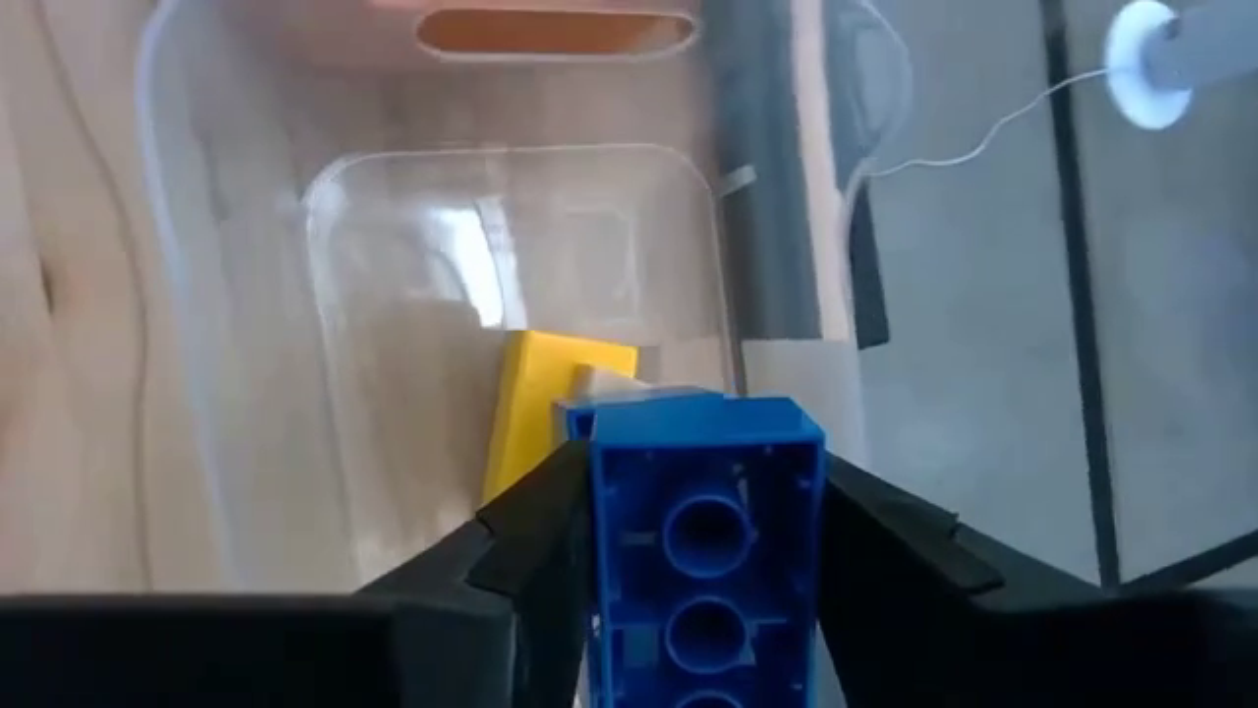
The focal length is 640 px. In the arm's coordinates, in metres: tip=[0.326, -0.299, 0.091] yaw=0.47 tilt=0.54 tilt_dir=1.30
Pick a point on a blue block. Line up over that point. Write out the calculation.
Blue block: pixel (700, 531)
Where the gripper would land: (695, 465)
Offset right in the picture ≈ -0.008 m
Offset up in the picture ≈ -0.007 m
Picture right, in the arm's axes = (cos(yaw), sin(yaw)) = (cos(0.47), sin(0.47)) = (0.892, 0.453)
Picture up, in the arm's axes = (-sin(yaw), cos(yaw)) = (-0.453, 0.892)
Move = offset right × picture right + offset up × picture up = -0.008 × (0.892, 0.453) + (-0.007) × (-0.453, 0.892) = (-0.004, -0.010) m
Target = tip + move = (0.326, -0.299) + (-0.004, -0.010) = (0.322, -0.309) m
Distance to move = √((-0.004)² + (-0.010)²) = 0.011 m
Lined up before the move (within 0.02 m)? 0.011 < 0.02, so yes
